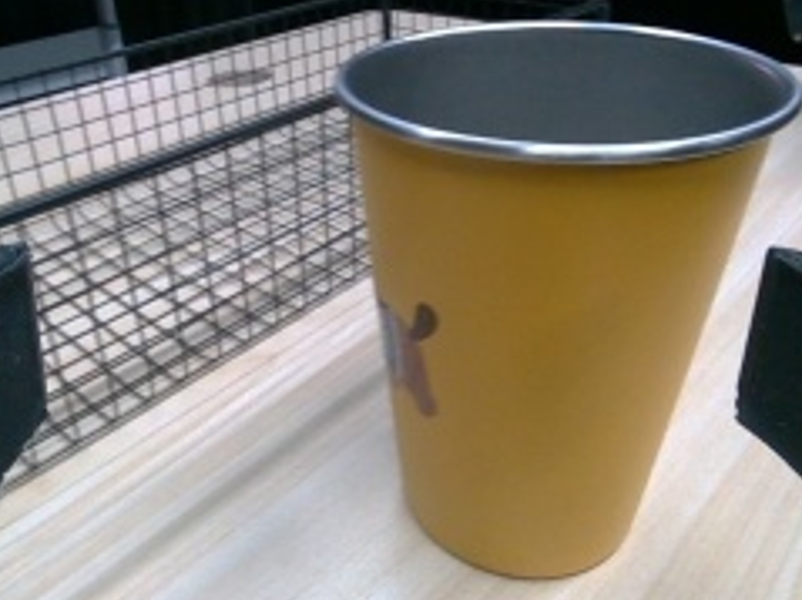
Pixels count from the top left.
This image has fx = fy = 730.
1. Along whichever side is longest, how long is the yellow cup in centimeters? A rough figure will do. Digits only.
12
2. Width of the yellow cup greater than 10 cm? Yes or no?
no
